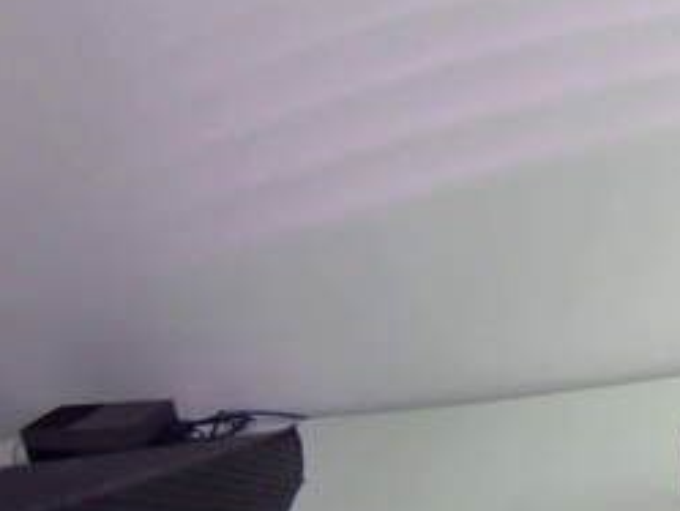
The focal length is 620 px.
the black box at pixel (99, 424) depth estimate: 0.81 m.
pixel (137, 203) range from camera: 0.90 m.
pixel (124, 296) distance from lens: 0.93 m.
pixel (438, 277) depth from viewpoint: 0.80 m.
dist the black box at pixel (99, 424) to pixel (124, 296): 0.21 m.
pixel (181, 50) observed depth: 0.85 m.
pixel (577, 203) observed depth: 0.74 m.
